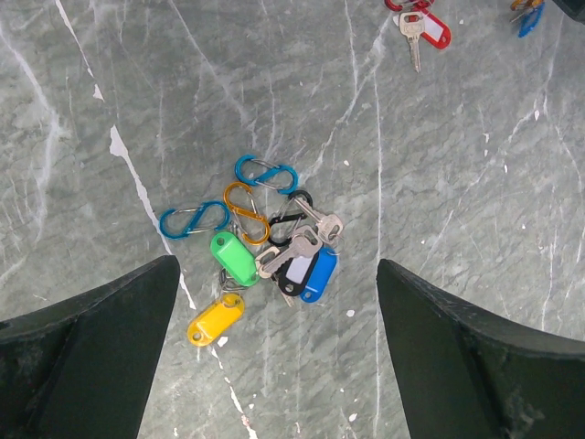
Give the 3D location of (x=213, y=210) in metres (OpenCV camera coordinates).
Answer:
(-0.059, -0.008, 0.272)

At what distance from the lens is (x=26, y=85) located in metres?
0.230

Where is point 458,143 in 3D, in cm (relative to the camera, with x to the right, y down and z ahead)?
(16.4, -7.7, 35.0)

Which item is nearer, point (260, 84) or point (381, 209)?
point (260, 84)

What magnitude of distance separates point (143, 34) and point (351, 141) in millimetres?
179

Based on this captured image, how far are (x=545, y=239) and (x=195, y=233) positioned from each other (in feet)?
1.237

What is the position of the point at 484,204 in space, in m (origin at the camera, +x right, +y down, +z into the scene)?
(0.198, -0.018, 0.364)

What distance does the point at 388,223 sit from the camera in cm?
32.5

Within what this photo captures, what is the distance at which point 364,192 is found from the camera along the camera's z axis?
31.6 cm

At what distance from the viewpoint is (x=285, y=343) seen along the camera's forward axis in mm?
295

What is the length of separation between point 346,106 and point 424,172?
98mm

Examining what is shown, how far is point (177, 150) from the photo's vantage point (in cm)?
26.3

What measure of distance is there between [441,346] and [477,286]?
12.34 inches

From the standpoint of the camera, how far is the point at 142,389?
11.7cm

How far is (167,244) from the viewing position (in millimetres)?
262

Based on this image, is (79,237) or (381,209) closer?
(79,237)

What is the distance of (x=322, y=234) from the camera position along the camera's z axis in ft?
0.978

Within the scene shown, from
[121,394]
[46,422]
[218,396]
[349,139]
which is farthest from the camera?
[349,139]

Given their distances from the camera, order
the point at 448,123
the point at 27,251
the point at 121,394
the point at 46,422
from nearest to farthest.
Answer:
the point at 46,422, the point at 121,394, the point at 27,251, the point at 448,123

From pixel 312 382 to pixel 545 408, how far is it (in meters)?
0.272

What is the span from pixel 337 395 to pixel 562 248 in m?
0.310

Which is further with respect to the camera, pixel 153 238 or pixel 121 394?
pixel 153 238

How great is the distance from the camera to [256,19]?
279mm
